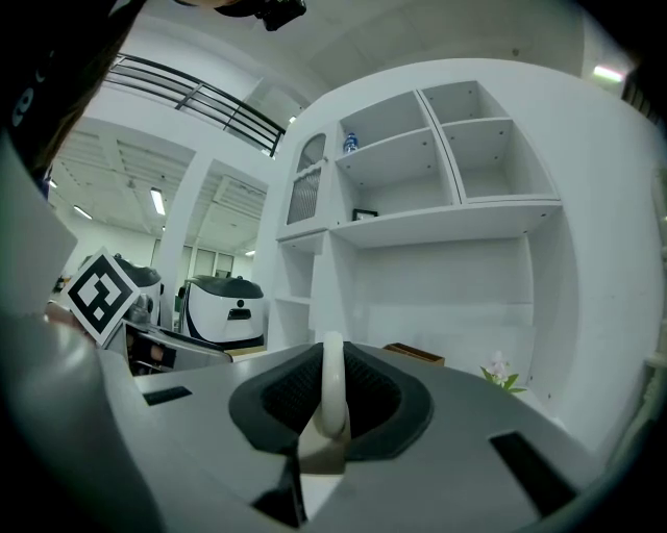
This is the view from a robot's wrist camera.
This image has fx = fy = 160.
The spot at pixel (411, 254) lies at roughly 61 cm from the camera.
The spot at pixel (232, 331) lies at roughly 86 cm from the camera.
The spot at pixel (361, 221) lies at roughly 46 cm from the camera.
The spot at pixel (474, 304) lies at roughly 44 cm from the camera.
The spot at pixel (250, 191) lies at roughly 214 cm from the camera.
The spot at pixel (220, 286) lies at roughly 87 cm from the camera.
